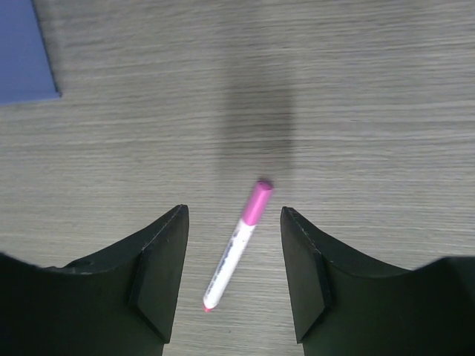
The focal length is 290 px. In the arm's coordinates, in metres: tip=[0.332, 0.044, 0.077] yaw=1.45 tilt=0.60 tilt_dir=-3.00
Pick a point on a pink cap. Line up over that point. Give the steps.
Pink cap: at (254, 209)
Where the gripper would land: (250, 177)
Offset right in the image: about 0.006 m
Offset up in the image: about -0.020 m
Image right, in the arm's axes = (cos(yaw), sin(yaw)) = (cos(1.45), sin(1.45)) = (0.121, 0.993)
Image up, in the arm's axes = (-sin(yaw), cos(yaw)) = (-0.993, 0.121)
Move = offset right * image right + offset up * image up = 0.006 * (0.121, 0.993) + (-0.020) * (-0.993, 0.121) = (0.021, 0.004) m
New position = tip + move = (0.332, 0.044) + (0.021, 0.004) = (0.353, 0.048) m
Distance to move = sqrt(0.021^2 + 0.004^2) = 0.021 m
Lined up to begin with (within 0.02 m)? 0.021 >= 0.02, so no
